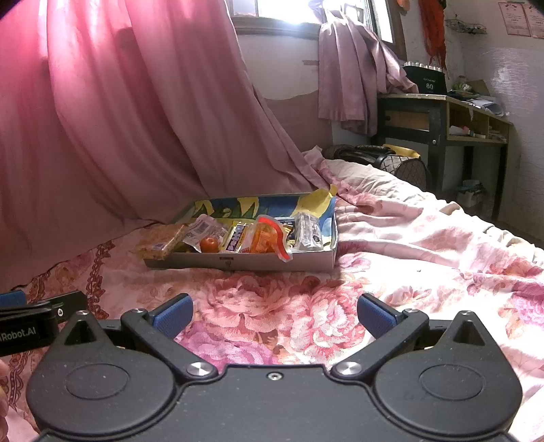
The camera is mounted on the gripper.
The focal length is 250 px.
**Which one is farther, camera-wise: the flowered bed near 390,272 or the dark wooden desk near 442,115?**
The dark wooden desk.

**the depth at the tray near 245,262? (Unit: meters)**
0.394 m.

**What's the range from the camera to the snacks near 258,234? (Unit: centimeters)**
36.8 cm.

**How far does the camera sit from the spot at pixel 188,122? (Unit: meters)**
0.616 m.

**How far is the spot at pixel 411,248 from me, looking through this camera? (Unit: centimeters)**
39.5 cm.

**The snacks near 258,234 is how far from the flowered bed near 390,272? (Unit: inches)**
8.5 in.

